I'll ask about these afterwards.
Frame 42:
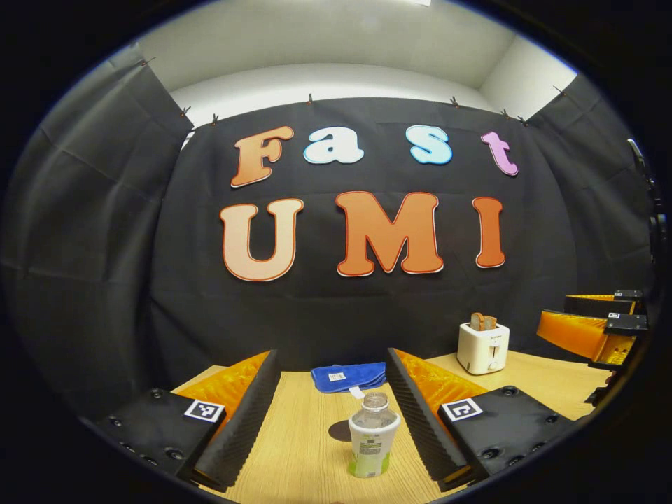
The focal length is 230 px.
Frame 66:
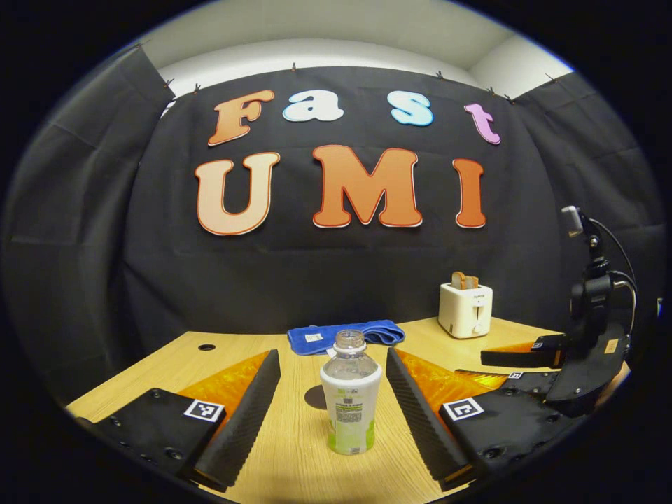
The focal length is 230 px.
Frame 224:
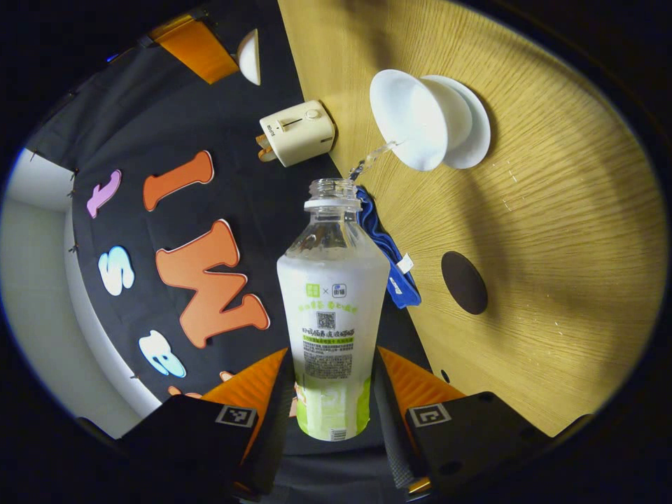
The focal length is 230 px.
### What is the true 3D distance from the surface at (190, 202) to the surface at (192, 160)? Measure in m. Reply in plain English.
Going straight from the surface at (190, 202) to the surface at (192, 160) covers 0.194 metres.

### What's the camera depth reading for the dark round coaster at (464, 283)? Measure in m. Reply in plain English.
The scene depth at the dark round coaster at (464, 283) is 0.245 metres.

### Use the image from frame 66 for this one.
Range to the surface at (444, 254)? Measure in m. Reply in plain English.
The surface at (444, 254) sits 0.734 metres from the camera.

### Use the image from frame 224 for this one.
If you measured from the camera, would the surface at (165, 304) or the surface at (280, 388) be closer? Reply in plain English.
In the depth comparison of the surface at (165, 304) and the surface at (280, 388), the closer one is the surface at (280, 388).

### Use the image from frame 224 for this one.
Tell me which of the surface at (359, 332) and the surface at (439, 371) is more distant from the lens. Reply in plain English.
Of the two, the surface at (359, 332) and the surface at (439, 371), the farther is the surface at (439, 371).

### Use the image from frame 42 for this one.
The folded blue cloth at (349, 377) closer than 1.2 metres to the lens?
Yes

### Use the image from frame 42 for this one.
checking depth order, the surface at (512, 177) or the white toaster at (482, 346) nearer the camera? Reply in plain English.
Of the surface at (512, 177) and the white toaster at (482, 346), nearest the camera position is the white toaster at (482, 346).

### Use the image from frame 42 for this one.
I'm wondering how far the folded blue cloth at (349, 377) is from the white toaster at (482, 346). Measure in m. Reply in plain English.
Taking depth into account, the white toaster at (482, 346) and the folded blue cloth at (349, 377) are 0.411 metres apart.

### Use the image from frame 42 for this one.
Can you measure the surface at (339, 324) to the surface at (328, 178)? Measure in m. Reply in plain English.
The estimated distance from the surface at (328, 178) to the surface at (339, 324) is 0.562 metres.

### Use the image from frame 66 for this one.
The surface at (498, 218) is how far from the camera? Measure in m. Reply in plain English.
Along the camera's viewing axis, the surface at (498, 218) is 0.756 metres out.

